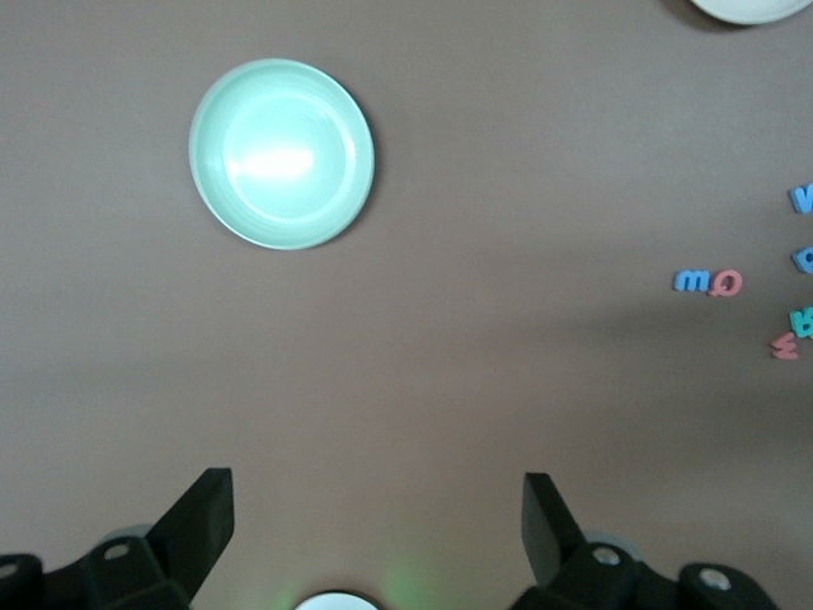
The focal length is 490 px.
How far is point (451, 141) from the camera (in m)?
0.557
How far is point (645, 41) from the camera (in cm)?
53.5
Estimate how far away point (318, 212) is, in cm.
56.7
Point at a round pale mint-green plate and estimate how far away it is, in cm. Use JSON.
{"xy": [281, 140], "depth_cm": 55.2}
